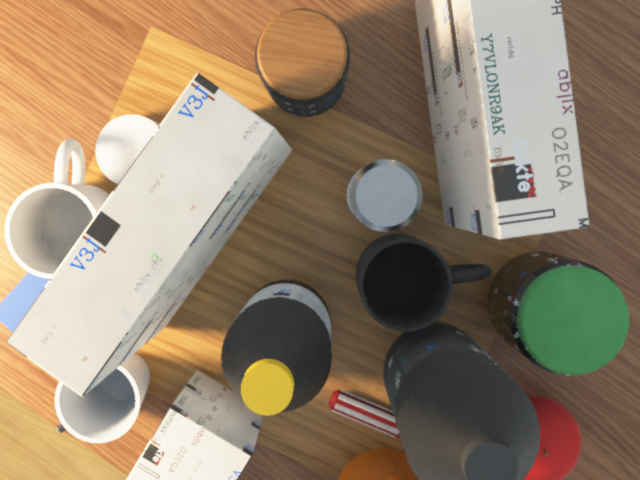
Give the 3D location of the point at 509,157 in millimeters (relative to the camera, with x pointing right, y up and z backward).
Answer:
(110, 48, -603)

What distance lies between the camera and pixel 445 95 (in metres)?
0.764

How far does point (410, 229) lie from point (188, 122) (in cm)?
34.7

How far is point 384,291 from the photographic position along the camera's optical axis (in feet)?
2.918

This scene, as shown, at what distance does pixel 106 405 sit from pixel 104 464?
2.799ft

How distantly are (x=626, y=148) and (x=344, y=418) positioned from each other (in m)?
0.336

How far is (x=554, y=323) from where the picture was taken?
0.755m

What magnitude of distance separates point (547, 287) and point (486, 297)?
142 millimetres

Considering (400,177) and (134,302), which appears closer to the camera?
(134,302)

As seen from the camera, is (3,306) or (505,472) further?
(3,306)

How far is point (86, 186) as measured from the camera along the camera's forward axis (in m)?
0.858

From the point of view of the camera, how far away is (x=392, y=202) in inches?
29.76

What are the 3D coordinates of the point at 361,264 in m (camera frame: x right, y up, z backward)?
(0.033, -0.019, -0.823)

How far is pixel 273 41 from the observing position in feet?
2.404

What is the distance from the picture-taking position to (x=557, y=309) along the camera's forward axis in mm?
754

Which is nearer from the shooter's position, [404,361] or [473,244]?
[404,361]

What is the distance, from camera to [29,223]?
0.849 metres

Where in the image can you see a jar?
(303,61)
